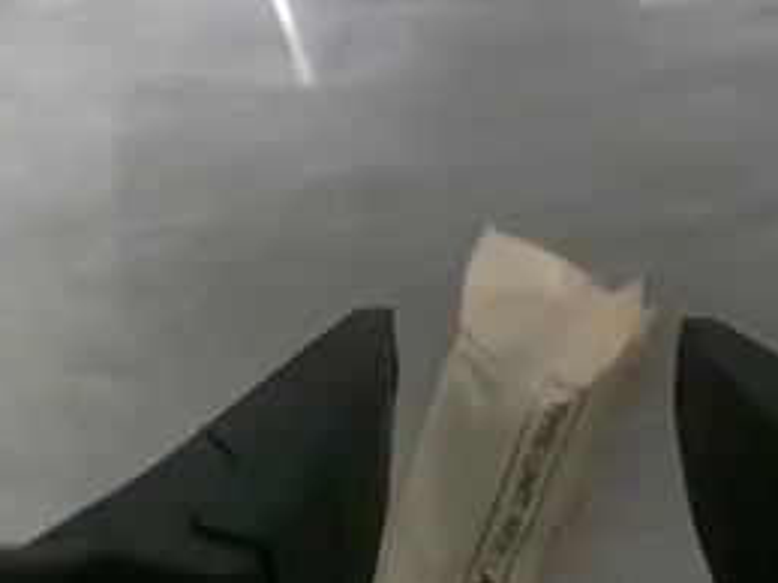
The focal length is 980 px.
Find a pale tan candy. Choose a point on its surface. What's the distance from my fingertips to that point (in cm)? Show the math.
Where the fingertips would meet: pixel (548, 349), depth ≈ 10.9 cm
Pale tan candy: pixel (494, 479), depth ≈ 12.3 cm
Ahead = object depth - fingertip depth = 12.3 - 10.9 = 1.4 cm
Right of the fingertips ≈ -0.5 cm
Down from the fingertips ≈ 1.9 cm
Straight-line distance = √(ahead² + right² + down²) = √(1.4² + (-0.5)² + 1.9²) = 2.4 cm
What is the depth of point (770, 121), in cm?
12.4
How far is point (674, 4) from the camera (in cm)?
12.2
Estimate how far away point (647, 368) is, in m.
0.130
